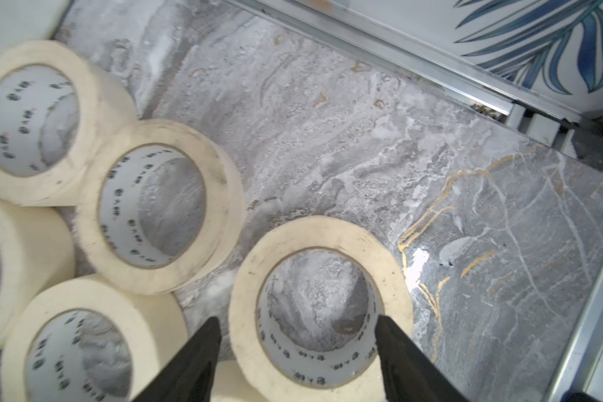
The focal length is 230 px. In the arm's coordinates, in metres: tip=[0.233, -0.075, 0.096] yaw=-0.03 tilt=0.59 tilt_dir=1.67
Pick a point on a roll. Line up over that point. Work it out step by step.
Roll: at (301, 377)
Spot straight below the gripper: (311, 283)
Offset right in the picture ≈ -0.004 m
Offset up in the picture ≈ -0.051 m
Picture right, in the arm's axes = (cos(yaw), sin(yaw)) = (cos(-0.03), sin(-0.03)) = (1.000, -0.030)
Picture up, in the arm's axes = (-sin(yaw), cos(yaw)) = (0.030, 1.000)
Move = offset right * picture right + offset up * picture up = -0.004 * (1.000, -0.030) + (-0.051) * (0.030, 1.000) = (-0.006, -0.051) m
Goal = tip + move = (0.233, -0.075) + (-0.006, -0.051) = (0.227, -0.126) m
Length of the move = sqrt((-0.006)^2 + (-0.051)^2) = 0.051 m
Lined up before the move (within 0.02 m)? 0.051 >= 0.02, so no
